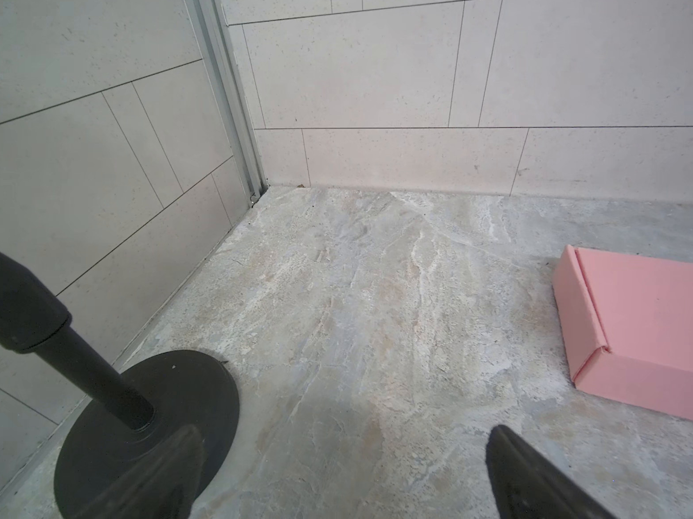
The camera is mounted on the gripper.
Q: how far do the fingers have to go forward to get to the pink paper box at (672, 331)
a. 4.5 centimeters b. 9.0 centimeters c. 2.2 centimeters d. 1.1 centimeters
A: b. 9.0 centimeters
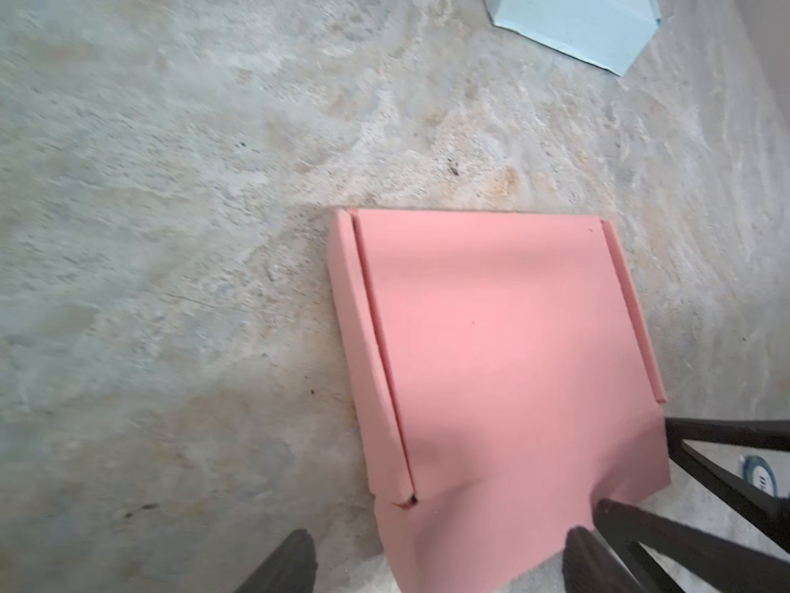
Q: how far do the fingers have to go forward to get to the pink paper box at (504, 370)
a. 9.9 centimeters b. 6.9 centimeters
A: b. 6.9 centimeters
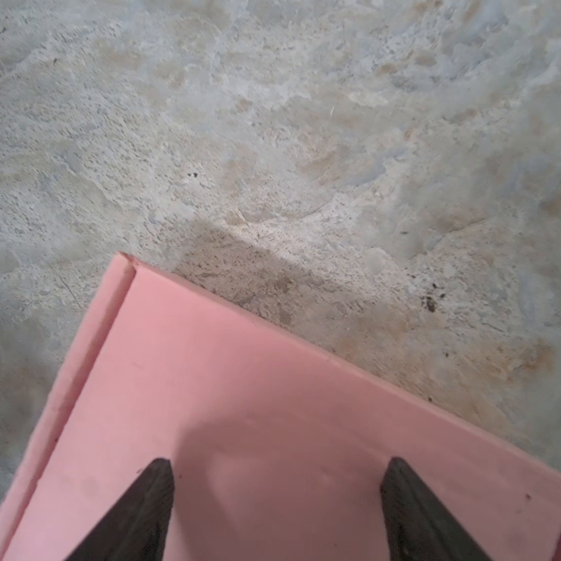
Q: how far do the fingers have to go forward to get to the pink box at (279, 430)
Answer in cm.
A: 1.1 centimeters.
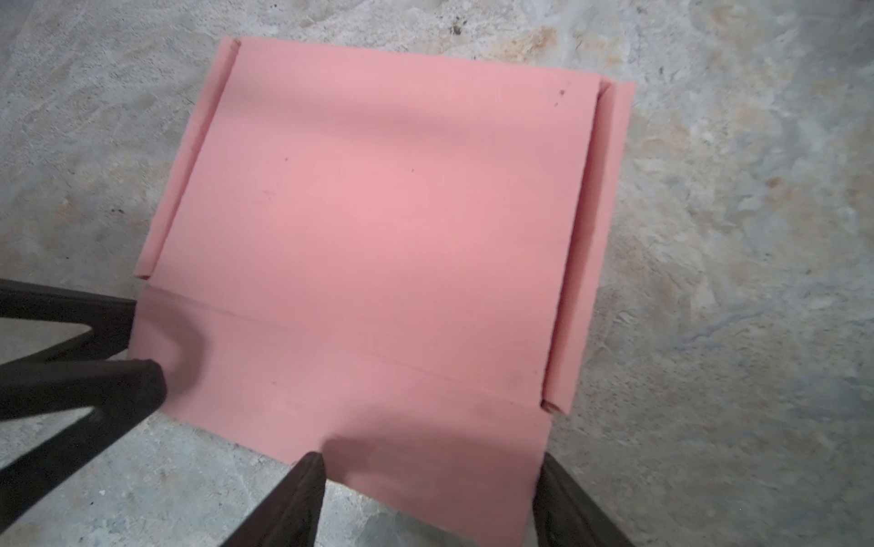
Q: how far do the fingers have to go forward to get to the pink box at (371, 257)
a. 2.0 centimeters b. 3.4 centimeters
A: b. 3.4 centimeters
